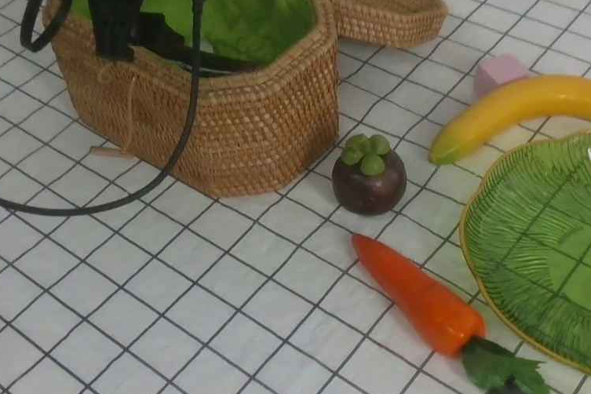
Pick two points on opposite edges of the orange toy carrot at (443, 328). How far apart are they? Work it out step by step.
True span ≈ 4.0 cm
Opposite edges: (429, 346), (465, 303)
Apparent span = √((465 − 429)² + (346 − 303)²) = 56 px
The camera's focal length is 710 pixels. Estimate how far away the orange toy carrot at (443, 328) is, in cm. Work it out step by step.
Depth = focal length × true span ÷ apparent span = 710 × 4.0 ÷ 56 = 50.7 cm
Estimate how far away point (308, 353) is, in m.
0.54
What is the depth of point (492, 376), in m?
0.49
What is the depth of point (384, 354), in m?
0.54
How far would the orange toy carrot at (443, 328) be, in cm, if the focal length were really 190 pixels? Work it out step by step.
Depth = focal length × true span ÷ apparent span = 190 × 4.0 ÷ 56 = 13.6 cm
